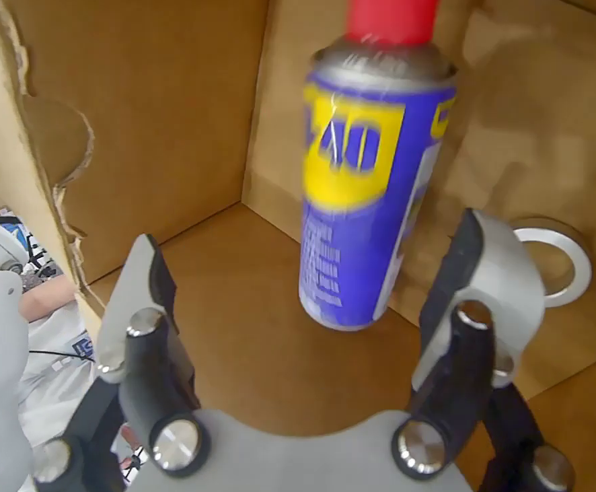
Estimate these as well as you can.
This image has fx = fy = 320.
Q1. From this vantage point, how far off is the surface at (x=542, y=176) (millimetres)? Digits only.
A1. 150

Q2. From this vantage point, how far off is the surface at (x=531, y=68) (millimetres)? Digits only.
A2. 130

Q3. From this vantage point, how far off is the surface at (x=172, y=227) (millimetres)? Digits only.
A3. 257

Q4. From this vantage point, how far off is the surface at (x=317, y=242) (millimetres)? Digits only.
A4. 163

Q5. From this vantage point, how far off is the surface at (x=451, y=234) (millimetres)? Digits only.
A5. 197

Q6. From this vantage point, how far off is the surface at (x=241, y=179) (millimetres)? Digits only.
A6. 289

